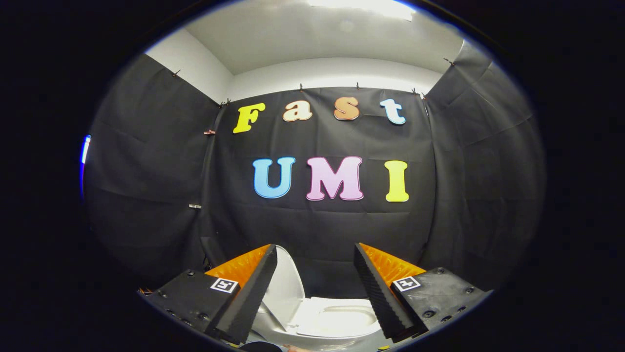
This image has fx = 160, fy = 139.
depth of the spot at pixel x=376, y=165
Round it.
Estimated at 97 cm.

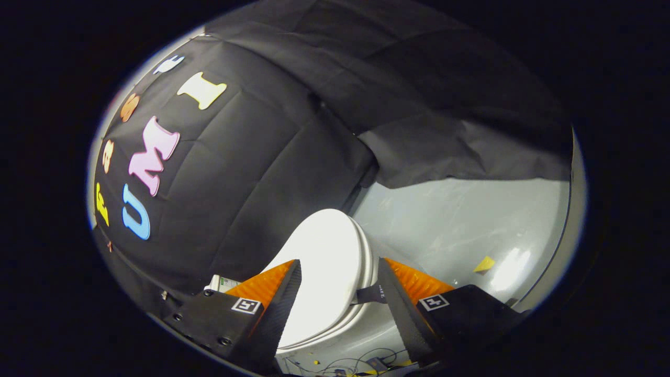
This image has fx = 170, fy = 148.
depth of the spot at pixel x=200, y=232
Round it.
Estimated at 57 cm.

